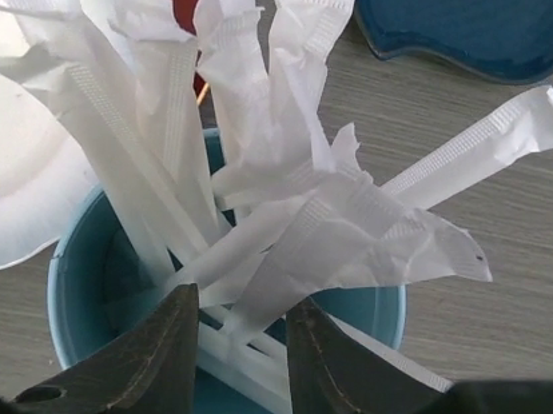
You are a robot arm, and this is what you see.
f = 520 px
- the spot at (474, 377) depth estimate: 33.6 cm
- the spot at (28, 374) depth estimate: 27.5 cm
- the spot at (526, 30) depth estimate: 35.0 cm
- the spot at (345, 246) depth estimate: 10.6 cm
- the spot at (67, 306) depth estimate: 14.5 cm
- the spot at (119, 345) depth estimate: 9.7 cm
